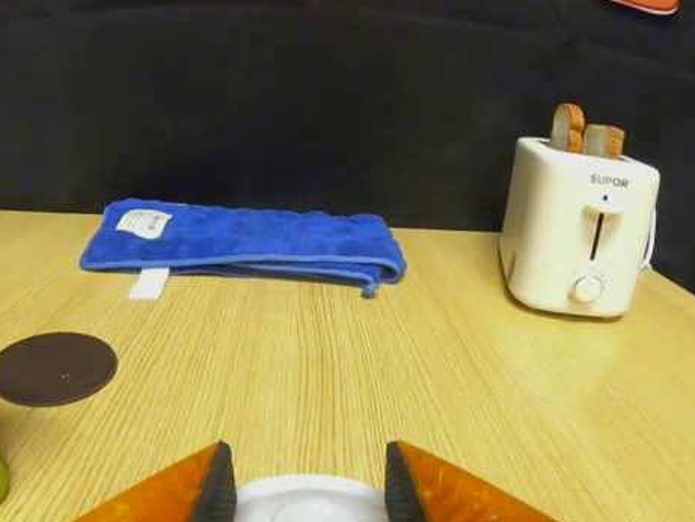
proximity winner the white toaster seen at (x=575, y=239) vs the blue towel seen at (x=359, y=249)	the white toaster
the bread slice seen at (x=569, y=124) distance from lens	44 centimetres
